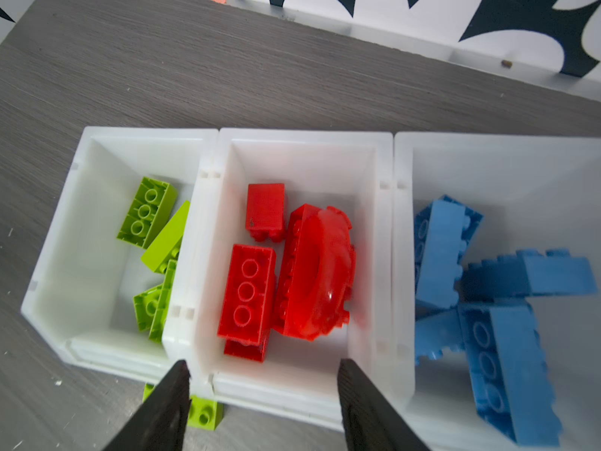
Input: Bucketing x into two bins where bin 0 is the right half, which does the lime green brick located at [147, 217] fall in, column 0 or column 1?
Output: column 1
Input: Which side of the red lego located at [265, 202], left or right as the camera sees it, would you poke so that it slides farther from the lime green brick located at [147, 217]?
Output: left
